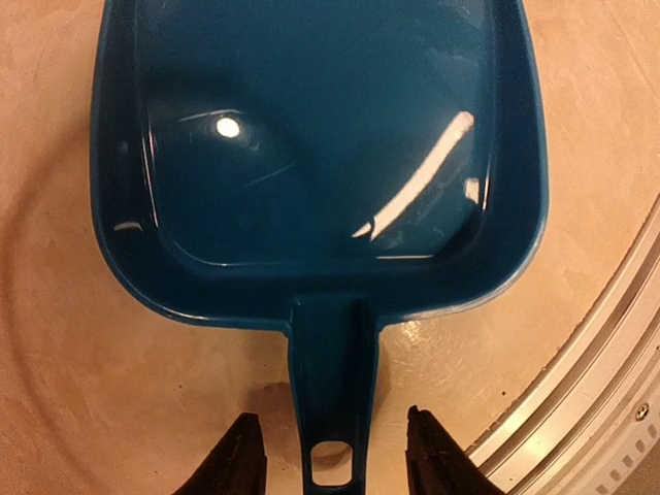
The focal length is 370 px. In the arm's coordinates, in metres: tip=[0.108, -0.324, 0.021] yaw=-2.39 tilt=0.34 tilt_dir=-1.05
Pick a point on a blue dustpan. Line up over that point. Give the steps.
Blue dustpan: pixel (320, 170)
Going straight down, the gripper lands at: (334, 424)
Gap right in the picture ≈ -0.001 m
Gap up in the picture ≈ 0.071 m
Picture right, in the arm's axes = (cos(yaw), sin(yaw)) = (cos(-2.39), sin(-2.39)) = (-0.731, -0.683)
Picture up, in the arm's axes = (-sin(yaw), cos(yaw)) = (0.683, -0.731)
Move = gap right × picture right + gap up × picture up = -0.001 × (-0.731, -0.683) + 0.071 × (0.683, -0.731) = (0.049, -0.051) m
New position = tip + move = (0.108, -0.324) + (0.049, -0.051) = (0.157, -0.375) m
Length of the move = √(0.049² + (-0.051)²) = 0.071 m
Lined up before moving (within 0.02 m)? 0.071 ≥ 0.02, so no
